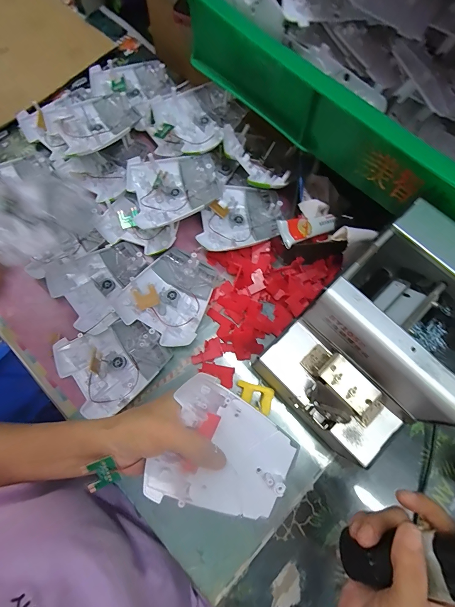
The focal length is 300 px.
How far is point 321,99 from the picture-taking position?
0.26m

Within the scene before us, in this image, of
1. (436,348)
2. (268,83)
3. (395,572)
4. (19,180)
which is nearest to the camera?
(395,572)

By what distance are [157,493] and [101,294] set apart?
221 mm

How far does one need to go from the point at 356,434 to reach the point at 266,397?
0.10 metres

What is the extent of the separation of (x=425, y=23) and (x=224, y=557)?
489 millimetres

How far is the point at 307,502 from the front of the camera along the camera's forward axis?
30.8 centimetres

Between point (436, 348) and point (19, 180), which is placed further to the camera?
point (19, 180)

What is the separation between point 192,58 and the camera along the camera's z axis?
32.9cm

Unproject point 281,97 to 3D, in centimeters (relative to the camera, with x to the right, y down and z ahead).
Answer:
(6.6, -25.2, 37.0)

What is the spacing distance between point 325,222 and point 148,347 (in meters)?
0.24

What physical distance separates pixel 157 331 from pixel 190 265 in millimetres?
90

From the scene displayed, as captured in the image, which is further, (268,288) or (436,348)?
(268,288)

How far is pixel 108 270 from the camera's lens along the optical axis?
1.215ft

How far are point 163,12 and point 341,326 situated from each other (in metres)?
0.47

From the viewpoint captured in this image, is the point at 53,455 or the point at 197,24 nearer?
the point at 53,455

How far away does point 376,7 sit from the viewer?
0.718 feet

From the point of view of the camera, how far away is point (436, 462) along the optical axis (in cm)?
31.4

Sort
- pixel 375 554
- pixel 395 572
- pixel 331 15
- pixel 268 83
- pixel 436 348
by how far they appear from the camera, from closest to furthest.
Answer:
pixel 395 572 < pixel 375 554 < pixel 331 15 < pixel 436 348 < pixel 268 83

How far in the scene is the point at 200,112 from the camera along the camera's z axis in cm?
40.1

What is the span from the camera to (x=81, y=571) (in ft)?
0.73

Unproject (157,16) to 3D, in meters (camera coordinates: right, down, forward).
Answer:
(-0.094, -0.390, 0.411)

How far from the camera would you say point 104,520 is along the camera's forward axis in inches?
11.21

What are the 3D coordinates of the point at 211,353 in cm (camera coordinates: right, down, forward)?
(-1.8, 5.7, 34.3)
